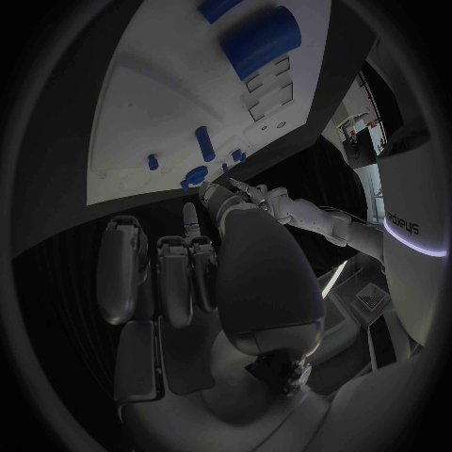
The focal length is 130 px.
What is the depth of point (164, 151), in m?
0.154
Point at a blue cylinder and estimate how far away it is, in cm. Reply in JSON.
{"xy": [201, 134], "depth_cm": 14.7}
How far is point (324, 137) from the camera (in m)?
1.039
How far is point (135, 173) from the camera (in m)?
0.175
